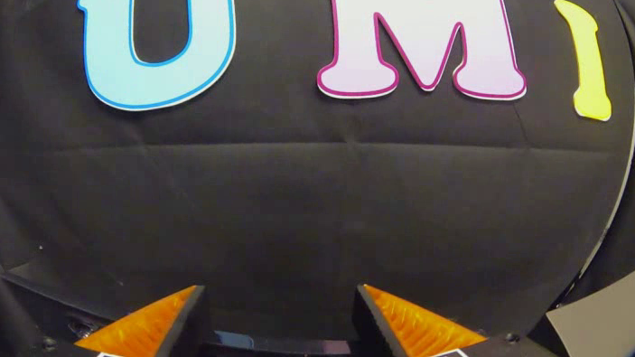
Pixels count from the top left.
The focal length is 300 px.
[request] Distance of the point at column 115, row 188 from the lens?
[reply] ~0.424 m
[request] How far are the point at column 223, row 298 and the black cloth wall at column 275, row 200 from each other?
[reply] ~0.253 m
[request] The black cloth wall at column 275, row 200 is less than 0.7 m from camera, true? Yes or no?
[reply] yes
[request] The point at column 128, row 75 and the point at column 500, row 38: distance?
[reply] ~0.608 m
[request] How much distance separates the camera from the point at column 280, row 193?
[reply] ~0.434 m
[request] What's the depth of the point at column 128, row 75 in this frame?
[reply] ~0.369 m
